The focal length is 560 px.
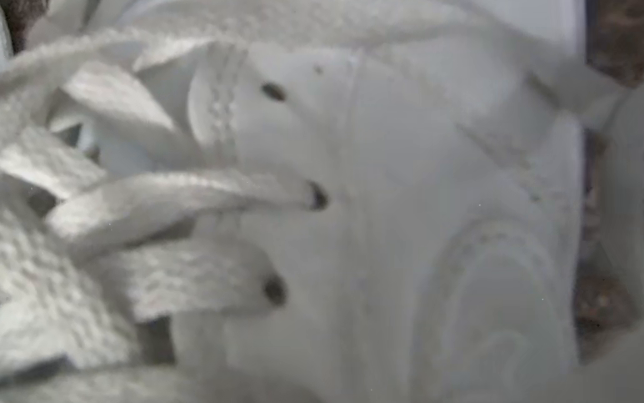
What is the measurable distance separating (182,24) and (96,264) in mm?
35

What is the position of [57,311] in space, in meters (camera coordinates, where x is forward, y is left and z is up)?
(0.058, 0.029, -0.012)

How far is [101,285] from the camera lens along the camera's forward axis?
6.0cm

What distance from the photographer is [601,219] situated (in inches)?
5.69

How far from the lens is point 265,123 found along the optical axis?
0.262 ft

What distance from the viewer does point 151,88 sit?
0.08m

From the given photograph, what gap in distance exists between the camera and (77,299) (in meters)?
0.06

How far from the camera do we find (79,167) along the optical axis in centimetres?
6.9

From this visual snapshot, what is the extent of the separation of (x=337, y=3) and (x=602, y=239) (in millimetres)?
87

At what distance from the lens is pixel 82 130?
7.3 cm

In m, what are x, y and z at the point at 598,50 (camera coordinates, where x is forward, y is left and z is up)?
(0.145, -0.056, 0.032)

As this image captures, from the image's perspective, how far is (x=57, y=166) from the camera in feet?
0.22

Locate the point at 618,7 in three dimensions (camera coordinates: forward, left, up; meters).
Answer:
(0.144, -0.060, 0.040)

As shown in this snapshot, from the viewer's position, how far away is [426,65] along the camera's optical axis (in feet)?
0.31
